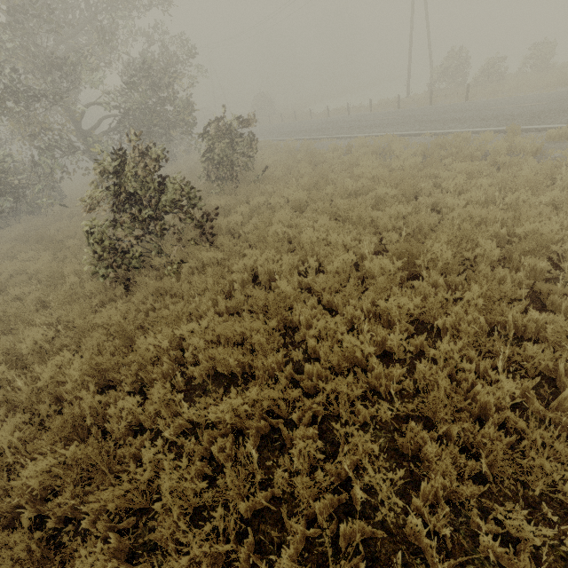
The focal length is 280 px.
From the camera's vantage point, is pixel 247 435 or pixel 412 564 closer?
pixel 412 564

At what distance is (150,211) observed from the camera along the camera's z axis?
648 centimetres

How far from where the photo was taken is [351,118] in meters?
21.9

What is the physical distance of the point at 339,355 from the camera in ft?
13.1

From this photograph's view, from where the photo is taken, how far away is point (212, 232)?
25.3ft

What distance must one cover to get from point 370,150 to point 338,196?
532 centimetres

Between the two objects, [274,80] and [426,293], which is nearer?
[426,293]

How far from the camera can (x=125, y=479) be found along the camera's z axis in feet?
9.41

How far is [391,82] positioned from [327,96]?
1242 cm

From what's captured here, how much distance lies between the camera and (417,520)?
2398mm

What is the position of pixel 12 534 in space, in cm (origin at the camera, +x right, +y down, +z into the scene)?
(-281, 260, 294)

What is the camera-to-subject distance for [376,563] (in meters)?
2.48

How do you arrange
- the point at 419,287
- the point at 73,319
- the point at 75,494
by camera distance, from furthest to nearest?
the point at 73,319 > the point at 419,287 > the point at 75,494

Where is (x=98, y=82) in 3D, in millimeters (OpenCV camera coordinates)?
(-8005, -8654, 12227)

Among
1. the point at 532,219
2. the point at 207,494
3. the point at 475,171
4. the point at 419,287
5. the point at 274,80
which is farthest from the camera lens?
the point at 274,80

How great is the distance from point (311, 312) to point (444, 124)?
14.1 metres

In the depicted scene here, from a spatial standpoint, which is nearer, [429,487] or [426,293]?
[429,487]

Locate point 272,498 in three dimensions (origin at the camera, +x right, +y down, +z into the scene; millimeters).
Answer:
(-128, 2296, 3043)

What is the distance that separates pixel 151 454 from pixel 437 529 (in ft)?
9.80

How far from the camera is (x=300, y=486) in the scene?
2703mm
